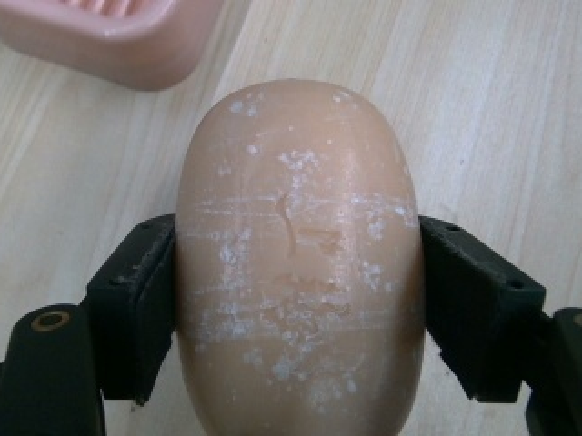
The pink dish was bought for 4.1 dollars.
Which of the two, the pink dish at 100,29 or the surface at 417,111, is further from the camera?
the surface at 417,111
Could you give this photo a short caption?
Worn soap bar between gripper fingers
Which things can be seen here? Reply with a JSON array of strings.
["tan rounded bar with white marks", "black gripper fingers", "pink ridged dish", "pale wood-grain surface"]
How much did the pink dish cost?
4.1 dollars
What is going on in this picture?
A black two-fingered gripper is closed around a rounded, tan bar that looks like soap with whitish marks, above a pale wood-grain surface with part of a pink dish in the corner.
